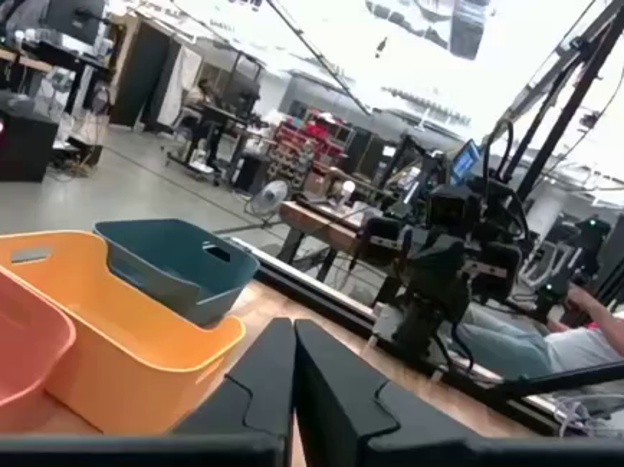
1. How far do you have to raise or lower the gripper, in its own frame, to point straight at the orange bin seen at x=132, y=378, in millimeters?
Go 120 millimeters down.
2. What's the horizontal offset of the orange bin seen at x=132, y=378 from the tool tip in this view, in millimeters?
Best guess: 92 millimeters to the left.
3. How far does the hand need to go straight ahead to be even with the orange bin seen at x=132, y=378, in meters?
Something like 0.164 meters.
